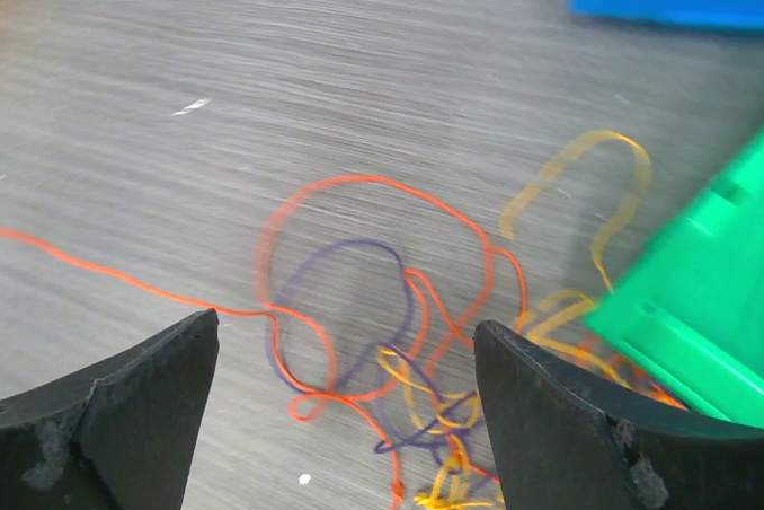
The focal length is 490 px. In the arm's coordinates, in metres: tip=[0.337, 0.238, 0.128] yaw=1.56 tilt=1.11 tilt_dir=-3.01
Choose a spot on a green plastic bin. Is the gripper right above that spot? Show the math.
Green plastic bin: at (753, 248)
Spot straight below the gripper: (406, 348)
Gap right in the image: about 0.165 m
Gap up in the image: about 0.045 m
Image right, in the arm's axes = (cos(yaw), sin(yaw)) = (cos(1.56), sin(1.56)) = (0.011, 1.000)
Image up, in the arm's axes = (-sin(yaw), cos(yaw)) = (-1.000, 0.011)
Move = gap right * image right + gap up * image up = 0.165 * (0.011, 1.000) + 0.045 * (-1.000, 0.011) = (-0.043, 0.165) m
New position = tip + move = (0.337, 0.238) + (-0.043, 0.165) = (0.294, 0.403) m
Length of the move = sqrt((-0.043)^2 + 0.165^2) = 0.171 m
Lined up (within 0.02 m)? 0.171 >= 0.02, so no
